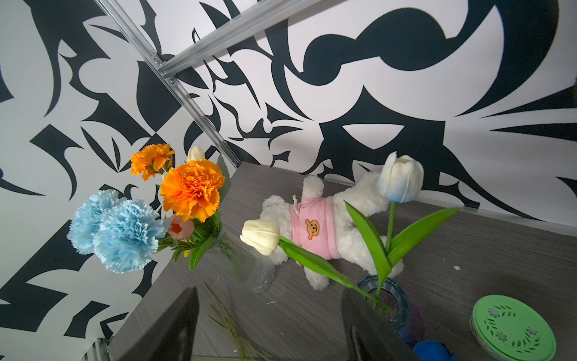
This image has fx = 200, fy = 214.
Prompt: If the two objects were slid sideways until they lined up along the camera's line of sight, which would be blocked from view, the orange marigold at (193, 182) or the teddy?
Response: the teddy

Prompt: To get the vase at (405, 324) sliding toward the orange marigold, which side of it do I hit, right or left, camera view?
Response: right

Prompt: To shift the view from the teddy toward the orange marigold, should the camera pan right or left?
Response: left

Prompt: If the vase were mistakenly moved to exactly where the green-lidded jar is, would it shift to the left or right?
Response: right

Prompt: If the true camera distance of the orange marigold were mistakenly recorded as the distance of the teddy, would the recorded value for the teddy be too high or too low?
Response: too low

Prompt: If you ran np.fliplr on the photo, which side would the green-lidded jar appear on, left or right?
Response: left

